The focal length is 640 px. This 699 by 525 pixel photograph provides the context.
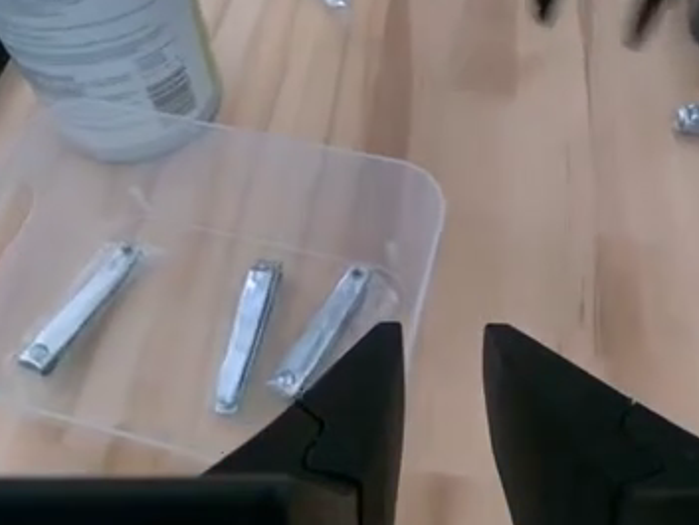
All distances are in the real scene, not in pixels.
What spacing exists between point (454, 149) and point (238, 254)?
14.2 centimetres

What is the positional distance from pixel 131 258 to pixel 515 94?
0.253 metres

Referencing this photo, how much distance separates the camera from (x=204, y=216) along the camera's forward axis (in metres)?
0.364

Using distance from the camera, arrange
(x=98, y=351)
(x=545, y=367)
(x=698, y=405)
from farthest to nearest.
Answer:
1. (x=98, y=351)
2. (x=698, y=405)
3. (x=545, y=367)

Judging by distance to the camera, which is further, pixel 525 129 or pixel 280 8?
pixel 280 8

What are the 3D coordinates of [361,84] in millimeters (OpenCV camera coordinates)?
(8, -116, 414)

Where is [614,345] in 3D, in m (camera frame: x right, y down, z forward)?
(0.133, 0.042, 0.315)

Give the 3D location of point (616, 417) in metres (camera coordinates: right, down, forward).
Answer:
(0.030, 0.017, 0.070)

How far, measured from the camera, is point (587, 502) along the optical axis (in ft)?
0.208

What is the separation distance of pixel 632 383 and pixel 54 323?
11.14 inches

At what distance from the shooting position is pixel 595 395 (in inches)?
3.00

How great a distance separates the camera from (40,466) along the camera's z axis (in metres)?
0.298

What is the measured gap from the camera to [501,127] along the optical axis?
39.1cm

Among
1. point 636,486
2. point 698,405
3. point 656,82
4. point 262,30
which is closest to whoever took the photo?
point 636,486

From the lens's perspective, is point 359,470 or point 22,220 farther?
point 22,220

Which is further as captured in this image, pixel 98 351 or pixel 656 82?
pixel 656 82

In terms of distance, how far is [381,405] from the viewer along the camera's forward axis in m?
0.077

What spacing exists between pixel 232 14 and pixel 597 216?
0.285 m

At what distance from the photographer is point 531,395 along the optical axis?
0.078 meters

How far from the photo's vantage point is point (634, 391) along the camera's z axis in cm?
30.3

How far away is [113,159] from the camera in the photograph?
0.384m

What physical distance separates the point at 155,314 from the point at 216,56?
0.628 feet

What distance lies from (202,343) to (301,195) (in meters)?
0.102
